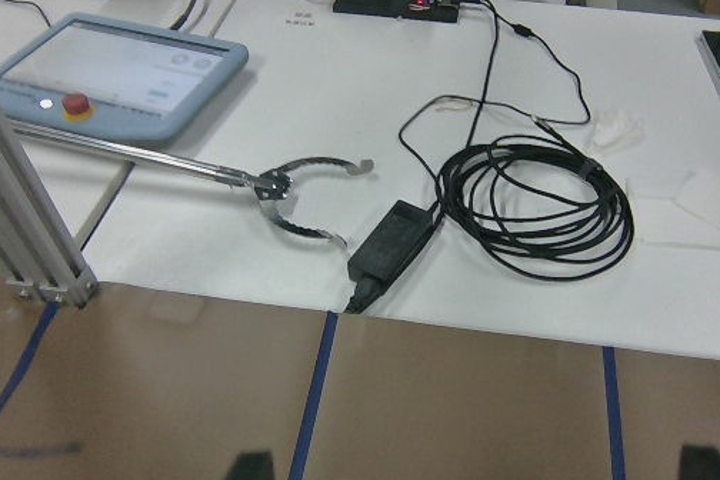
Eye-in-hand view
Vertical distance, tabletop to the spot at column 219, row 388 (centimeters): 0.0
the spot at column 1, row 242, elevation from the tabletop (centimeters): 8.1
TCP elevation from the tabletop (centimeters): 32.4
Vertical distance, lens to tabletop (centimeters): 48.1
